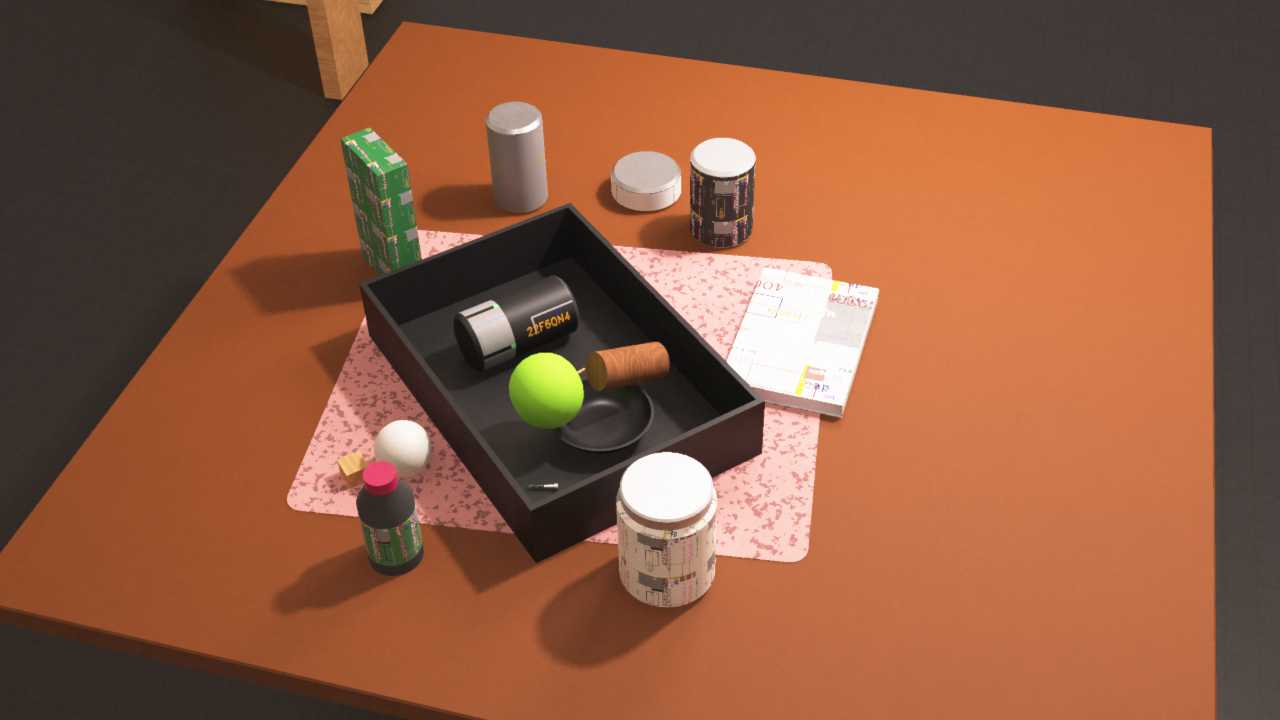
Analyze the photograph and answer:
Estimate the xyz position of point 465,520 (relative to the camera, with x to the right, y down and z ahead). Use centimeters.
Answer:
(-16.9, 15.5, 142.4)

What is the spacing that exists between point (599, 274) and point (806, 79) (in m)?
0.509

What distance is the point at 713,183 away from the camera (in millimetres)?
1657

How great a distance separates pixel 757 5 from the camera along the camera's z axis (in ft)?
10.902

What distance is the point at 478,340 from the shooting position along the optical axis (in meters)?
1.527

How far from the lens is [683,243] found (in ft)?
5.680

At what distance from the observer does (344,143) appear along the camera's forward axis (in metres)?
1.603

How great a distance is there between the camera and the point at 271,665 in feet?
4.285

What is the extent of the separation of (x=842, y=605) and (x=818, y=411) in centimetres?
24.7

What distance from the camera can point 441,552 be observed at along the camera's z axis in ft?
4.583

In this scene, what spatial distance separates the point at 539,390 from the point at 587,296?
260 millimetres

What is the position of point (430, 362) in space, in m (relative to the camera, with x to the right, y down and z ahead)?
(-0.225, 0.003, 1.584)

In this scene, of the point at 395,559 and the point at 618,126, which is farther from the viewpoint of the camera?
the point at 618,126

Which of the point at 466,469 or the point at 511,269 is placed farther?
the point at 511,269

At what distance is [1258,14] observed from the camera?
3.255 metres

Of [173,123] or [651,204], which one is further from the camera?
[173,123]

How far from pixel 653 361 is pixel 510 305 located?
0.551 feet
